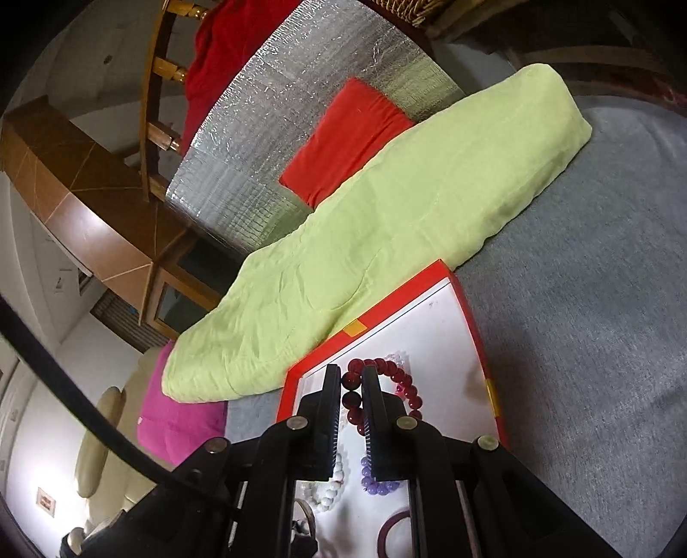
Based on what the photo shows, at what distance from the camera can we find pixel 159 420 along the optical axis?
514 mm

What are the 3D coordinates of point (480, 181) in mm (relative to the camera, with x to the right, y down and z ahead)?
(123, -114, 206)

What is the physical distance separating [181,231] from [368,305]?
3.115 ft

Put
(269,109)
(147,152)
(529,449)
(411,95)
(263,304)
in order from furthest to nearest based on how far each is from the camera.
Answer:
(147,152)
(269,109)
(411,95)
(263,304)
(529,449)

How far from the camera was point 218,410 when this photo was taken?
52.2cm

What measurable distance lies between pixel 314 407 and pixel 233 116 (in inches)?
34.78

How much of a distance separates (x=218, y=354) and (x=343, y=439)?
0.981ft

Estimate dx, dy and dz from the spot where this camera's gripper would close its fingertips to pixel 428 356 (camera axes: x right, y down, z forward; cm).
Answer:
(6.6, 0.9, 8.3)

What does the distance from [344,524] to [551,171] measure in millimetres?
376

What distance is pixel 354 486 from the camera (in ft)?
0.61

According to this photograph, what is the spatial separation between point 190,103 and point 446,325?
3.287ft

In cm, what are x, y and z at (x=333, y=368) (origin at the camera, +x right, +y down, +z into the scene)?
(-0.7, 3.0, 11.9)

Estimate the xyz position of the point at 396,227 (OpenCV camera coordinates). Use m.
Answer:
(0.053, -0.083, 0.278)

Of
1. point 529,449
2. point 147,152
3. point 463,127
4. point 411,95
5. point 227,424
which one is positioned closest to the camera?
point 529,449

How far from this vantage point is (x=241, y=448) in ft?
0.23

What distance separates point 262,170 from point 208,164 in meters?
0.20

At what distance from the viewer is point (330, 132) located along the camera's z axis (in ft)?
2.04

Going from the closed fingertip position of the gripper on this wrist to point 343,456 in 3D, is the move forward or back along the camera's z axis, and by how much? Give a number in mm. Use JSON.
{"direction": "forward", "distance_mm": 90}

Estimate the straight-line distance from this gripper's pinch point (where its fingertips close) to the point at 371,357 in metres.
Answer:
0.14

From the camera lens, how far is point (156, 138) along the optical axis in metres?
0.67

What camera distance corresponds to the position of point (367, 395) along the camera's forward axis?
10.1 centimetres

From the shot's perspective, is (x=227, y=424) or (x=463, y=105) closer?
(x=463, y=105)

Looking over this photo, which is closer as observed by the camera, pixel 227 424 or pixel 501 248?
pixel 501 248

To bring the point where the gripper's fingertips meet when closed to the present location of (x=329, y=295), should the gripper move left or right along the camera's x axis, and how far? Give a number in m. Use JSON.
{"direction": "left", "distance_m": 0.023}

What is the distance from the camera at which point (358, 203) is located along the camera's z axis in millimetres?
331

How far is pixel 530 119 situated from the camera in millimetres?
157
